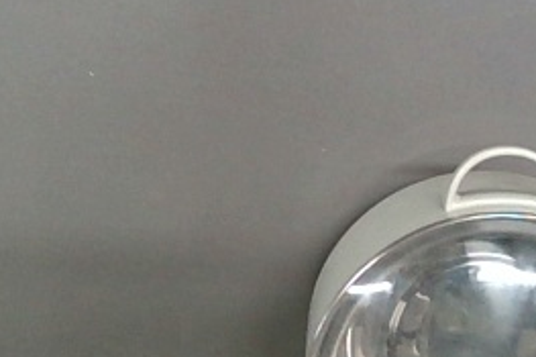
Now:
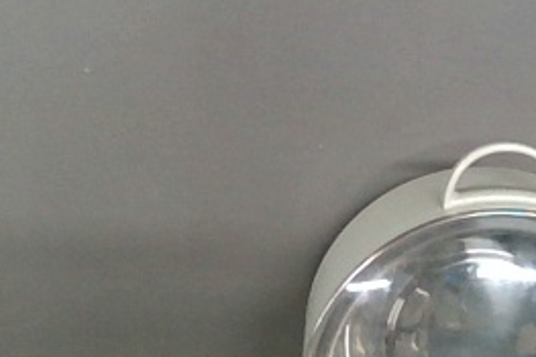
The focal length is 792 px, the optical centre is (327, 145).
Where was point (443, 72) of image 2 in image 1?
[445, 77]
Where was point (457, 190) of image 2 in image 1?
[459, 194]
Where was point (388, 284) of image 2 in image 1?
[390, 286]
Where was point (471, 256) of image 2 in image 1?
[473, 259]
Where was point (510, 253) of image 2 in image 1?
[511, 257]
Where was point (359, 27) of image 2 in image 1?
[362, 32]
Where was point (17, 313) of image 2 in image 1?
[21, 314]
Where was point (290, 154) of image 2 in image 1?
[293, 157]
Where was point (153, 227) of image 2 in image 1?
[157, 230]
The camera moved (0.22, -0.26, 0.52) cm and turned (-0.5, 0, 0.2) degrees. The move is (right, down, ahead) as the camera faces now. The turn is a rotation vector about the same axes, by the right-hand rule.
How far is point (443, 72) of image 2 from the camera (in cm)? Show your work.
Match in image 1: (445, 77)
Lens distortion: small
Without the rotation = (445, 77) rotated by (0.5, 0, -0.2) degrees = (445, 70)
Disparity in x = 445 − 443 = 2 px, too small to triangulate
Estimated depth ≈ 57.3 cm
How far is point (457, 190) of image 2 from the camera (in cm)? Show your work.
Match in image 1: (459, 194)
Lens distortion: small
Without the rotation = (459, 194) rotated by (0.5, 0, -0.2) degrees = (459, 187)
Disparity in y = 187 − 190 = -3 px, too small to triangulate
Estimated depth ≈ 47.6 cm
